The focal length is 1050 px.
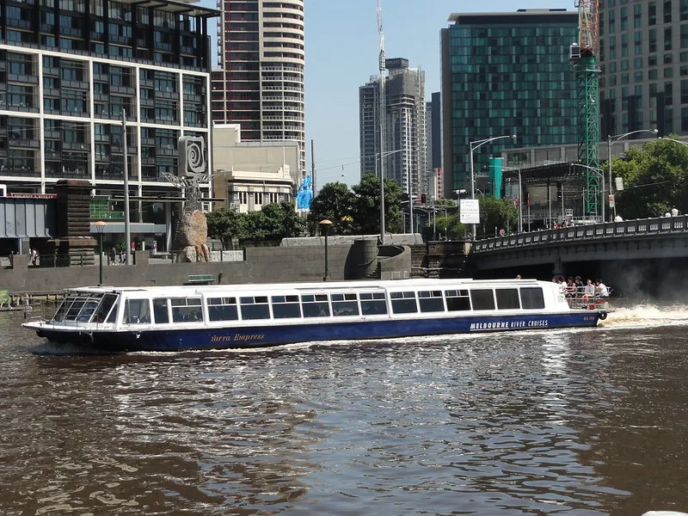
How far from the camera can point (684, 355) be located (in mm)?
38531

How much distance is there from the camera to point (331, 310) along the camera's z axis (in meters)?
43.3

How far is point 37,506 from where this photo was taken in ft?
61.6

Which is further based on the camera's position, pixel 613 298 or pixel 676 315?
pixel 613 298

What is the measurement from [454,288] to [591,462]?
2459 centimetres

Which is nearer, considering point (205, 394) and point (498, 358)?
point (205, 394)

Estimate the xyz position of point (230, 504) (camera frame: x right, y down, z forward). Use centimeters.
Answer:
(-202, 440, 1878)

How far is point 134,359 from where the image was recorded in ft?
127

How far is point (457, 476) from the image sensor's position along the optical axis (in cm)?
2055

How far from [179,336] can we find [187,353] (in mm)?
694

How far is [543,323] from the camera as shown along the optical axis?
157ft

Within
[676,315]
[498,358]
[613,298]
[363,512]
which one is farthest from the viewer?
[613,298]

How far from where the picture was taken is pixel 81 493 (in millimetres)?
19688

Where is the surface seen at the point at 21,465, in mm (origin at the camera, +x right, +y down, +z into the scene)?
(-6709, 4315, 21828)

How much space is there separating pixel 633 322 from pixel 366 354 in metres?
17.5

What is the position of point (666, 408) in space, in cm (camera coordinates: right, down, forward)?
(842, 394, 2741)

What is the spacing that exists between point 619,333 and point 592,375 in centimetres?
1376

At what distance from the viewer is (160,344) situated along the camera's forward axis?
40.1 m

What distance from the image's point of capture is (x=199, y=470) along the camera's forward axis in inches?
838

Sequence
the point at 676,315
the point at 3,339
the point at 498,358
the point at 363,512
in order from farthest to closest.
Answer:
the point at 676,315, the point at 3,339, the point at 498,358, the point at 363,512

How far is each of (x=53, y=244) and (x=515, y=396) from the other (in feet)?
179

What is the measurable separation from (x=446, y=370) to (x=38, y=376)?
1350 centimetres

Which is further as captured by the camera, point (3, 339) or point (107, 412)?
point (3, 339)
